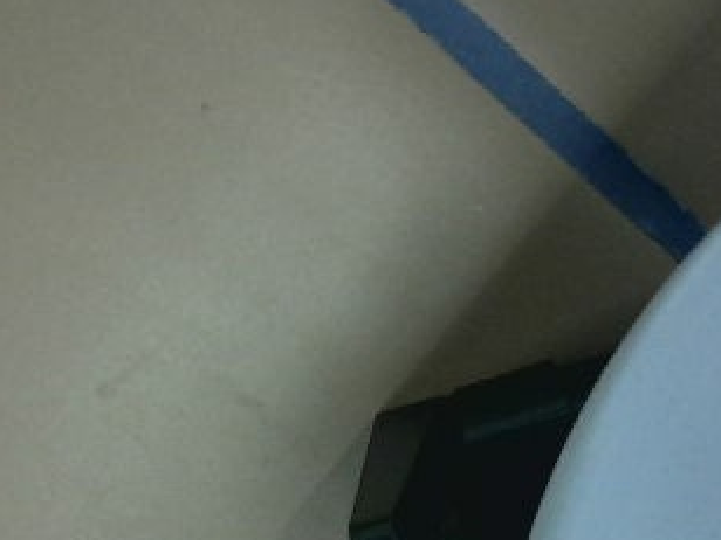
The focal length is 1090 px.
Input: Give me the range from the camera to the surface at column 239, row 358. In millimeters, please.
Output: The surface at column 239, row 358 sits about 237 millimeters away.
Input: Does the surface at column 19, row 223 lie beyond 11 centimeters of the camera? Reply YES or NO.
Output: YES
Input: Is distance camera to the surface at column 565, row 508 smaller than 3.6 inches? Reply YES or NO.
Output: NO
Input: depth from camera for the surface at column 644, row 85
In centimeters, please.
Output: Depth: 22.4 centimeters.
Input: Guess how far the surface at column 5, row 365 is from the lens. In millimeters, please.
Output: Roughly 240 millimeters from the viewpoint.
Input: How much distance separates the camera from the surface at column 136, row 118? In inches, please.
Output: Around 9.1 inches.
